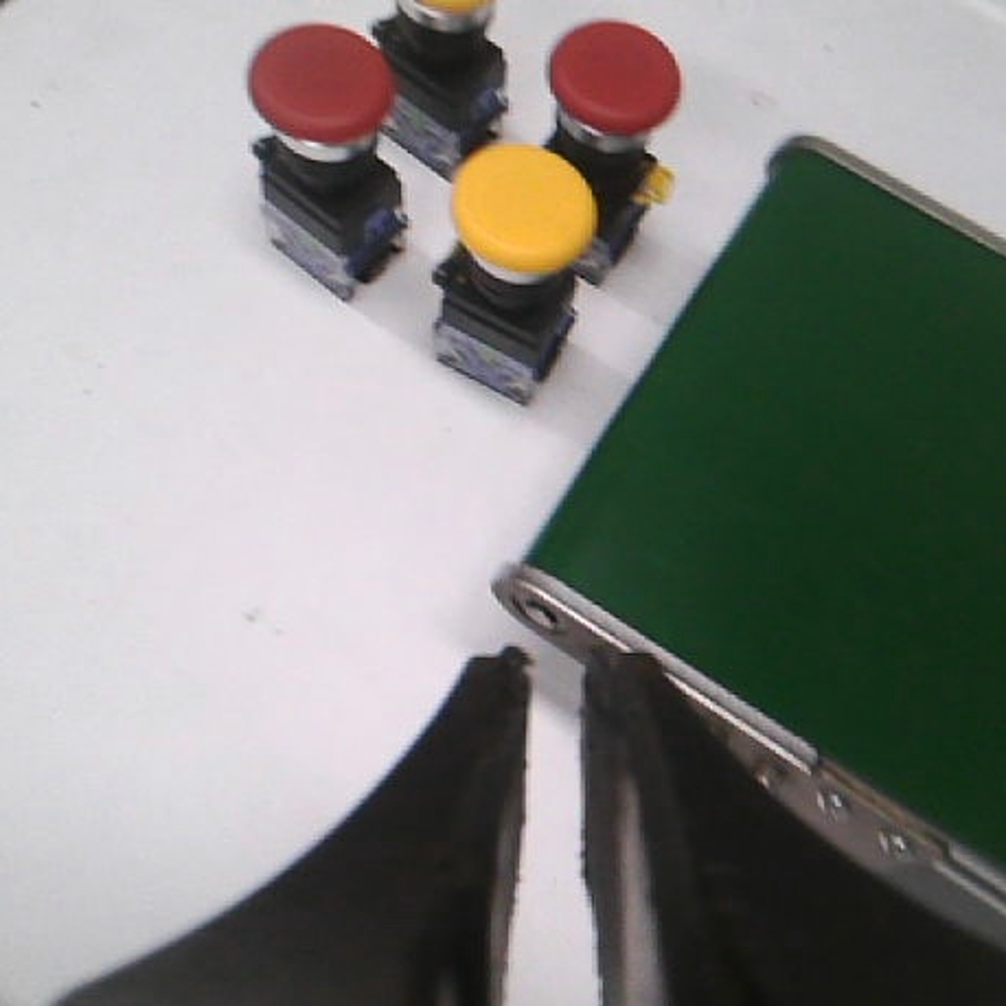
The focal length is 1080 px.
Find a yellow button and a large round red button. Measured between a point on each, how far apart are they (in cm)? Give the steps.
Yellow button: at (524, 207), depth ≈ 28.2 cm
Large round red button: at (321, 82), depth ≈ 28.7 cm
Offset in the image plane ≈ 6.4 cm
Depth offset = 28.7 - 28.2 = 0.5 cm
Total distance = sqrt(offset in the image plane^2 + depth offset^2) = sqrt(6.4^2 + 0.5^2) = 6.4 cm
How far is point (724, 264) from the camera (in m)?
0.29
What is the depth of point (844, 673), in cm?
25.1
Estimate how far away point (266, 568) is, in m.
0.31
